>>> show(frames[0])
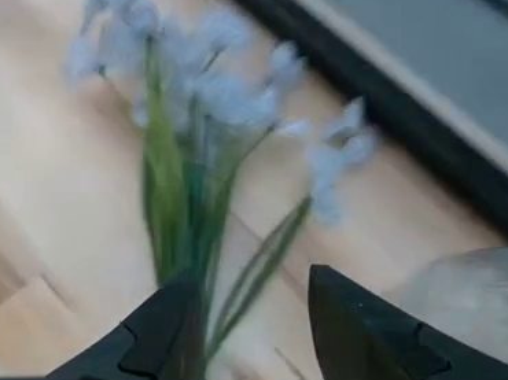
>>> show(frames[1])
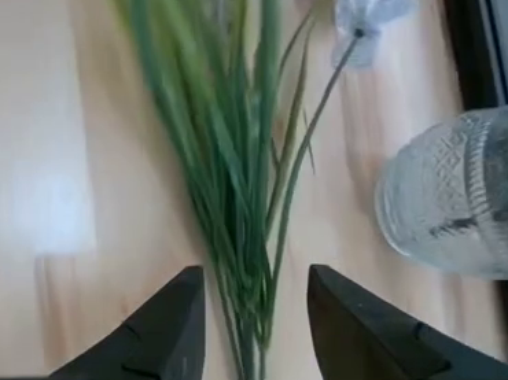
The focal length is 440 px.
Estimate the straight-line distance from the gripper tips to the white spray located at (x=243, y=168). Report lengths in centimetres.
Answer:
About 7.3 centimeters.
